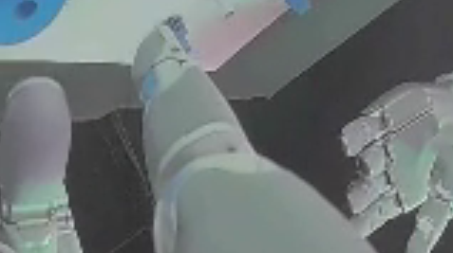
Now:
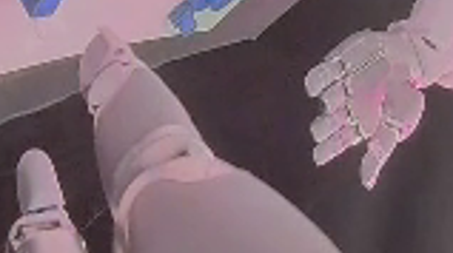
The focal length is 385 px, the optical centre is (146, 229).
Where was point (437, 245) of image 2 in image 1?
out of view
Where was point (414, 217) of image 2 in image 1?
out of view
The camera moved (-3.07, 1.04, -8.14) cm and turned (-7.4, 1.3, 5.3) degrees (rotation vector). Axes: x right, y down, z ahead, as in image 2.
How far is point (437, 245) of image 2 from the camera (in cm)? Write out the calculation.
Same point in image 1: out of view, so can't triangulate
Depth: about 103.7 cm
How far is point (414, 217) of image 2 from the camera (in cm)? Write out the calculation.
Same point in image 1: out of view, so can't triangulate
Depth: about 102.7 cm
